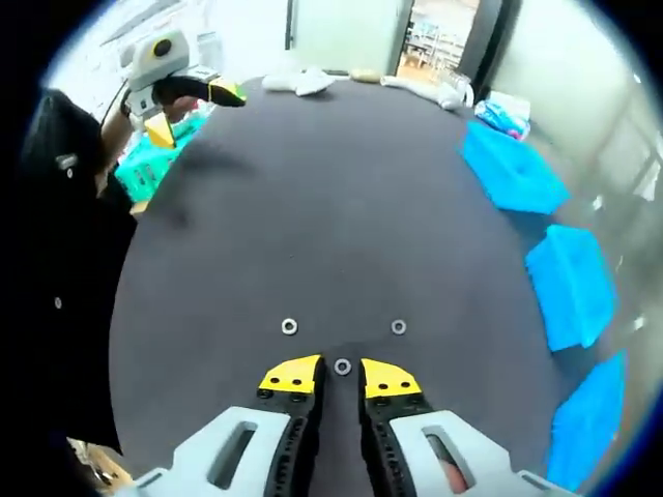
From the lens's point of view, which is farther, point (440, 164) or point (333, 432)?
point (440, 164)

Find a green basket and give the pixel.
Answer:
(144, 166)

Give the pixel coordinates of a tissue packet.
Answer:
(508, 109)

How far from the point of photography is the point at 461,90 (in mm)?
378

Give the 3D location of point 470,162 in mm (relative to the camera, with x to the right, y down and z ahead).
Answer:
(173, -125, 239)

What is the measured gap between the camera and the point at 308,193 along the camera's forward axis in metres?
0.184

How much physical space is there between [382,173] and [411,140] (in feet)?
0.324

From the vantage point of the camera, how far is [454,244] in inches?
6.79

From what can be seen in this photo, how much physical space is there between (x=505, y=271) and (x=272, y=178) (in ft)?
0.775

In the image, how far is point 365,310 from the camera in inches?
5.44

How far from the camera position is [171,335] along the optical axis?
0.112m

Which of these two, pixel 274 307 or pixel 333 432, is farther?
pixel 274 307

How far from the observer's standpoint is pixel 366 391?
73mm

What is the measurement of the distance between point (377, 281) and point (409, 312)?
0.102 feet

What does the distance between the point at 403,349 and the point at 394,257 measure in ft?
0.220

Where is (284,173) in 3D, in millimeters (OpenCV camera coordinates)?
(-55, -78, 194)

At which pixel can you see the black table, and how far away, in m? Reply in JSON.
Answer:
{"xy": [312, 206], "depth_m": 0.176}

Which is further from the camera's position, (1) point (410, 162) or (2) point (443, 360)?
(1) point (410, 162)

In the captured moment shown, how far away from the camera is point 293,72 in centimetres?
29.3

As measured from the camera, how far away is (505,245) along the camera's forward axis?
0.592ft
